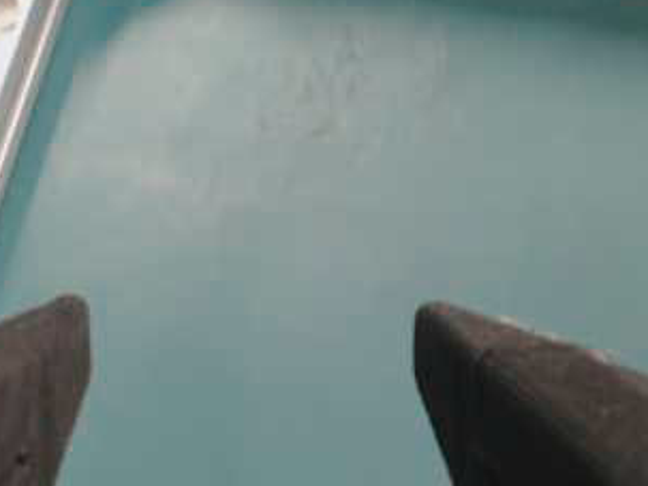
Determine whether the spot at pixel [533, 395] is positioned farther from the camera than the spot at pixel [591, 204].
Answer:
No.
Range to the spot at pixel [249, 302]?
Answer:
318 mm.
How far away does the spot at pixel [219, 80] sit from the point where this was shot?
Answer:
354 mm.
